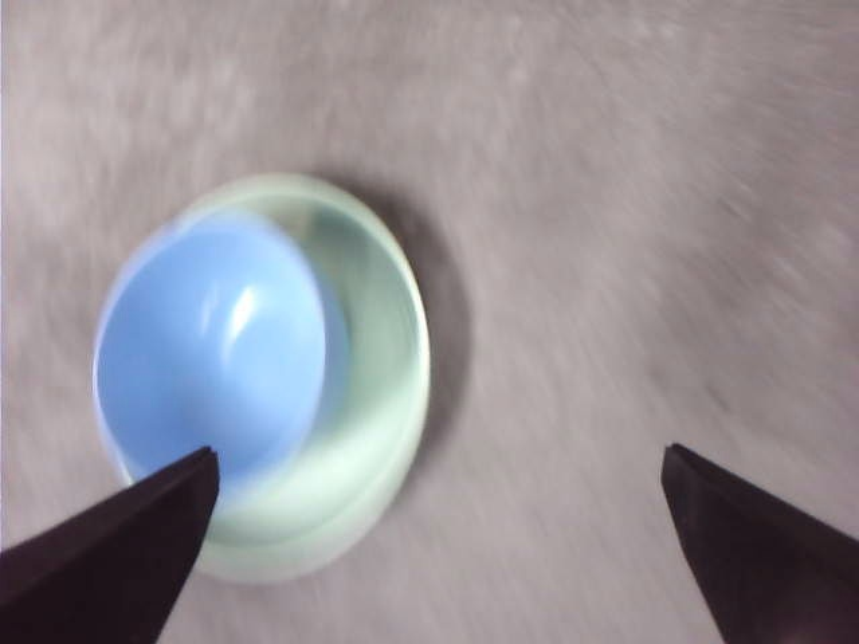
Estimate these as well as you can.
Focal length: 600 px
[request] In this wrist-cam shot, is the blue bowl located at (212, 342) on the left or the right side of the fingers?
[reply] left
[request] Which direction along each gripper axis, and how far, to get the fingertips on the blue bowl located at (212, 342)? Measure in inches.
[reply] left by 4.9 in, then down by 2.3 in, then forward by 7.8 in
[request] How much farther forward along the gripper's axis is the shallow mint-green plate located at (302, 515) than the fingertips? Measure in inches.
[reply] 5.7 in
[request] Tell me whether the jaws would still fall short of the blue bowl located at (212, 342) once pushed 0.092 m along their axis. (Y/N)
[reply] Y
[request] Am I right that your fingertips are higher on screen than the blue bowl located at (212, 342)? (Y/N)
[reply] N
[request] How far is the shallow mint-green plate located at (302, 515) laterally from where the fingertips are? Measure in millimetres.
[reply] left by 70 mm
